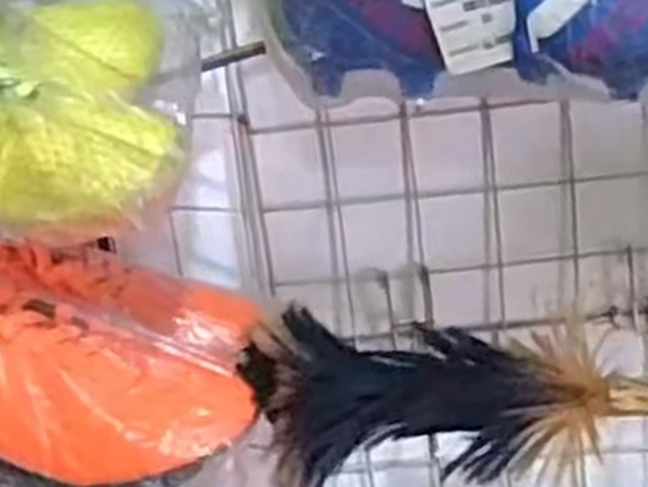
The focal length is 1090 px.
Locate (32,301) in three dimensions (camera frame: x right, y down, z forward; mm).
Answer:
(-154, 31, 572)

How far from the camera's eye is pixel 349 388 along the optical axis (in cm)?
59.0

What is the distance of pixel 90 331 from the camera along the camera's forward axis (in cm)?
56.3

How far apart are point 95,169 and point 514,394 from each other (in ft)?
0.826

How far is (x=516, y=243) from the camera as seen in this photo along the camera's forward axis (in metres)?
0.711

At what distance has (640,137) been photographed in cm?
68.0

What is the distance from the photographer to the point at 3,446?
1.804ft

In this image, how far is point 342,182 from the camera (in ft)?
2.294

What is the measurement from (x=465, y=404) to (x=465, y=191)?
0.550 feet

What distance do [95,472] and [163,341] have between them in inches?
3.01

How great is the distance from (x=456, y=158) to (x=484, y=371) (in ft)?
0.507

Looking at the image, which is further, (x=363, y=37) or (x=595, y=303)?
(x=595, y=303)

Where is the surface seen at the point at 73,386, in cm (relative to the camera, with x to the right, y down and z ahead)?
(-12.2, 7.0, 53.0)

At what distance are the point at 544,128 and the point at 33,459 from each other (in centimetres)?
36.1

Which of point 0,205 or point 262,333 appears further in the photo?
point 262,333

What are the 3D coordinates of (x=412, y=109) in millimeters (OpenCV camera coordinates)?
(56, -85, 685)

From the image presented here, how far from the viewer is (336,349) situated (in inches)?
24.02

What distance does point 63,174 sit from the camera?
0.490 meters

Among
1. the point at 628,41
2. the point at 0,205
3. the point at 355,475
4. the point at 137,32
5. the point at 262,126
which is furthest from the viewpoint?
the point at 355,475

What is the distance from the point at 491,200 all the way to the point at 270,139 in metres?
0.147

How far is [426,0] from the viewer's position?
0.465 metres

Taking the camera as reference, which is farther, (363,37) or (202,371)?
(202,371)

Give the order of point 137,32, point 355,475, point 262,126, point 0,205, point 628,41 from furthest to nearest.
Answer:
point 355,475 → point 262,126 → point 137,32 → point 0,205 → point 628,41
